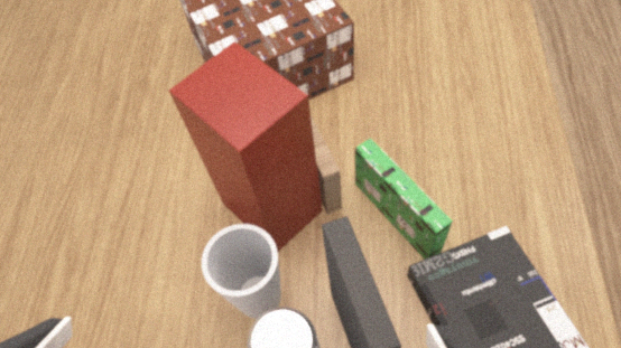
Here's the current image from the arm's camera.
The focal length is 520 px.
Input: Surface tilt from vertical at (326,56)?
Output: 0 degrees
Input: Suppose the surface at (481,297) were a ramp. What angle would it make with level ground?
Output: 0 degrees
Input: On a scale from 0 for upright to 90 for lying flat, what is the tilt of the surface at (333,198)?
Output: 0 degrees
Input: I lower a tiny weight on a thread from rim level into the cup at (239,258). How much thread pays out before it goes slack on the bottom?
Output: 0.101 metres
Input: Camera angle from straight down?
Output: 32 degrees
